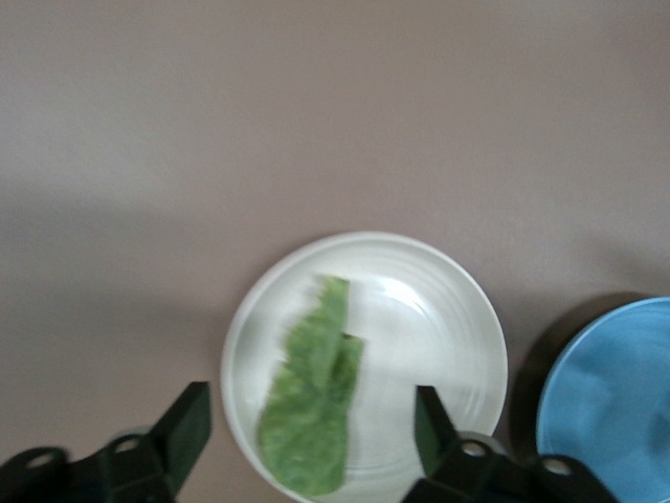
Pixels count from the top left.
| can position in the image | not in frame |
| the beige plate at (461, 314) range from camera | 11 in |
| depth of the surface at (287, 40) | 11 in |
| sensor-to-surface at (361, 366) distance | 11 in |
